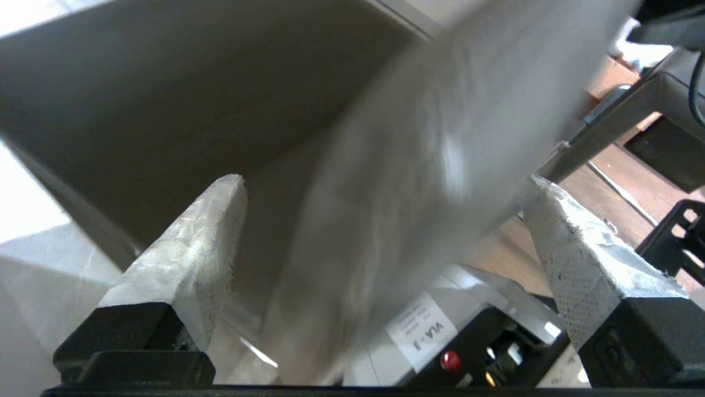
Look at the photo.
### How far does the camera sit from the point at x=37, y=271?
Close to 738 mm.

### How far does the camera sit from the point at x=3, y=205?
Close to 794 mm.

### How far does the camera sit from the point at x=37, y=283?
Close to 725 mm.

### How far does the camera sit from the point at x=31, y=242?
Close to 766 mm.

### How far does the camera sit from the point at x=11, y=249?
Close to 750 mm.

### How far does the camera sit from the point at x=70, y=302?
Close to 718 mm.

